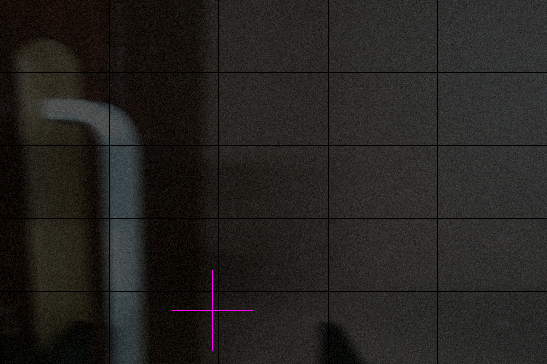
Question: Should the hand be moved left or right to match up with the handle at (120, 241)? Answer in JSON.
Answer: {"answer": "left"}

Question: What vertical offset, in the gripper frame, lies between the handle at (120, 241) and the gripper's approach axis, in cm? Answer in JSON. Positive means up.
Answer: {"up_cm": 4.9}

